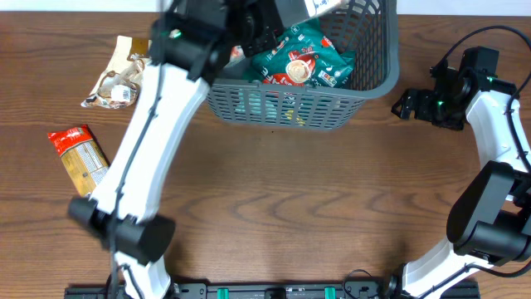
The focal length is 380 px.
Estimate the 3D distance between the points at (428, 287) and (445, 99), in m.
0.360
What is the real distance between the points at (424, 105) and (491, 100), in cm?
21.2
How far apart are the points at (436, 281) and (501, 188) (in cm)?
22.3
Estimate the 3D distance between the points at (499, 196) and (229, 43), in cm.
38.1
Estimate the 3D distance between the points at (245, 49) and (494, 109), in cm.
38.9
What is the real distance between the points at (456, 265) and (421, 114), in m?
0.344
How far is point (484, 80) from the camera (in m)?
0.618
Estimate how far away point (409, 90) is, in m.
0.810
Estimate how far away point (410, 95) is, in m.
0.810
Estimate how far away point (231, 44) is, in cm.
46.4
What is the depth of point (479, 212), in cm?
47.6
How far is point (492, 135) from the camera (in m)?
0.535
